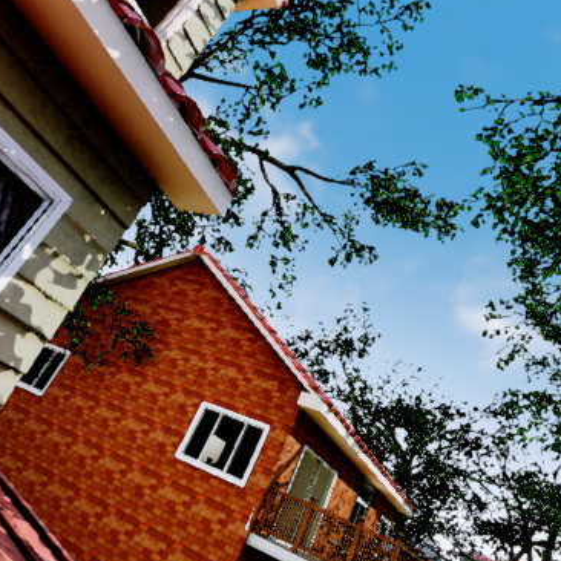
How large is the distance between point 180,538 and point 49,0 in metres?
10.7

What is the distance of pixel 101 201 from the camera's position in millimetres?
3704

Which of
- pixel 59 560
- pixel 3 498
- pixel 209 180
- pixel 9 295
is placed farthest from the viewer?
pixel 209 180

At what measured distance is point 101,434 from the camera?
13002mm

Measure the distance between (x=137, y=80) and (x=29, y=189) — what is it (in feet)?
3.26

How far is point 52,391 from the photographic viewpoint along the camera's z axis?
14.4 m

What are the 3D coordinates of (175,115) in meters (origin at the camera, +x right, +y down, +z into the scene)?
(-0.72, -1.16, 3.47)

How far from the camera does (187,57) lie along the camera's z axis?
13.5ft

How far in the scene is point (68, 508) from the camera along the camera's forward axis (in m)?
12.2

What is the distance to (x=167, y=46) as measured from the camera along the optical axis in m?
3.92

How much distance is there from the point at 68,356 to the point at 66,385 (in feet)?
3.11

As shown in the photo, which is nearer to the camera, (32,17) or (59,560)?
(59,560)

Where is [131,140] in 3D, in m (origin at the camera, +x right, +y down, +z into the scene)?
(-1.09, -1.04, 3.69)

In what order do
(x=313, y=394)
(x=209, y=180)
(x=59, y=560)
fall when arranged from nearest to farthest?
1. (x=59, y=560)
2. (x=209, y=180)
3. (x=313, y=394)

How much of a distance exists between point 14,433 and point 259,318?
7465mm

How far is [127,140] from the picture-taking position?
371 cm

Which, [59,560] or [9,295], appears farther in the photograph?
[9,295]

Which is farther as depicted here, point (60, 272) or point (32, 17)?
point (60, 272)

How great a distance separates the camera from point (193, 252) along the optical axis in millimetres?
14994

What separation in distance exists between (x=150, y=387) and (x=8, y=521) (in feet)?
36.2

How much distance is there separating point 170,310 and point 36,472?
5.19 metres

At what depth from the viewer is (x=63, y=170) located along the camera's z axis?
341cm

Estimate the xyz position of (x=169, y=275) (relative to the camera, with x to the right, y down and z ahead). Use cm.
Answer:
(-334, -19, 1535)
